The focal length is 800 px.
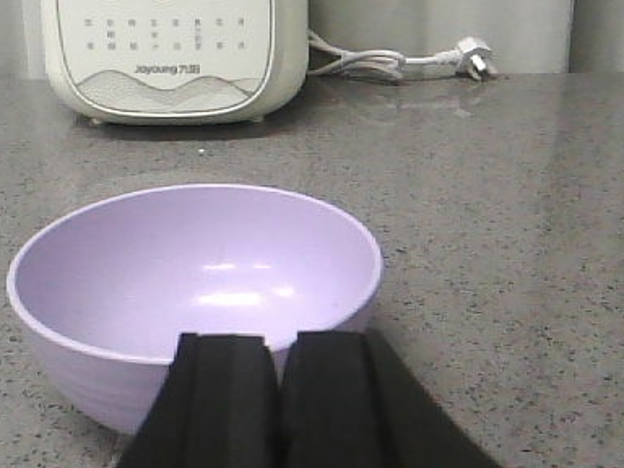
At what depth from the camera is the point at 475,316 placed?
1.212 feet

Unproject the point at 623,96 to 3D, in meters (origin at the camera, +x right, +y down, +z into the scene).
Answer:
(0.262, -0.117, 0.687)

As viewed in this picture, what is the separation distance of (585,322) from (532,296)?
2.7 cm

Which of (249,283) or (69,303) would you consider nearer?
(69,303)

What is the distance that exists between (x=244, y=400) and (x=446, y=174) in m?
0.443

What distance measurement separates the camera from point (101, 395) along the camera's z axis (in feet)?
0.819

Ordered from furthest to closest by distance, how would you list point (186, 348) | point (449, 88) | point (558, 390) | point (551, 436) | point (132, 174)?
point (449, 88), point (132, 174), point (558, 390), point (551, 436), point (186, 348)

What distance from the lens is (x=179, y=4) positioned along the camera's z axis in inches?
20.87

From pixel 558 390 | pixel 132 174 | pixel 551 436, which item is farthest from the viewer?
pixel 132 174

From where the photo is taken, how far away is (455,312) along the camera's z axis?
0.372 meters

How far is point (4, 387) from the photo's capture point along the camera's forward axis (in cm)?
31.7

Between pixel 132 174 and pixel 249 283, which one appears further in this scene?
pixel 132 174

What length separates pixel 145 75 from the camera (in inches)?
21.55

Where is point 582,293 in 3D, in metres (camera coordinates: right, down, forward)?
(0.127, 0.027, 0.389)

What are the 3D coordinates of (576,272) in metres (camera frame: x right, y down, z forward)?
(0.131, 0.018, 0.408)

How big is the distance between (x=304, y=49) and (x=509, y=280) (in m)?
0.280

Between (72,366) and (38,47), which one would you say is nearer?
(72,366)

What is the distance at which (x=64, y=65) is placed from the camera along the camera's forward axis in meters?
0.549

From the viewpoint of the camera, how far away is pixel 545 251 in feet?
1.403

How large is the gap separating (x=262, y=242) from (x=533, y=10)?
49.3 centimetres

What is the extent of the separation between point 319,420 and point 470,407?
0.759 feet

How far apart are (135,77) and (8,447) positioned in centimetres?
32.0

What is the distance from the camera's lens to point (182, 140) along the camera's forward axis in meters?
0.576
